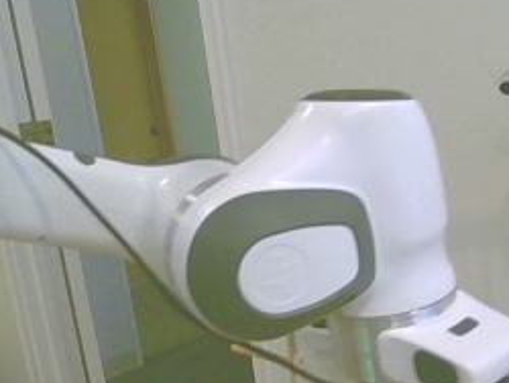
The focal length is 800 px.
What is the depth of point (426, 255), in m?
0.485
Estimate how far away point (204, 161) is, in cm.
53.7
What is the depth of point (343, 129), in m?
0.450
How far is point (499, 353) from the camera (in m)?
0.473
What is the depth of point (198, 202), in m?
0.452
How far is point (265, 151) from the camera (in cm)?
46.0
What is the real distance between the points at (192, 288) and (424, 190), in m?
0.147
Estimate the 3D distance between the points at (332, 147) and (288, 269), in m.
0.075
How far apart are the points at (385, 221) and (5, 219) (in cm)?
22.7
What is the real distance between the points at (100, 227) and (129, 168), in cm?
4.4
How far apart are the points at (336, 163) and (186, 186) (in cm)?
9.9
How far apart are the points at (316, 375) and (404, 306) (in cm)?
12.9
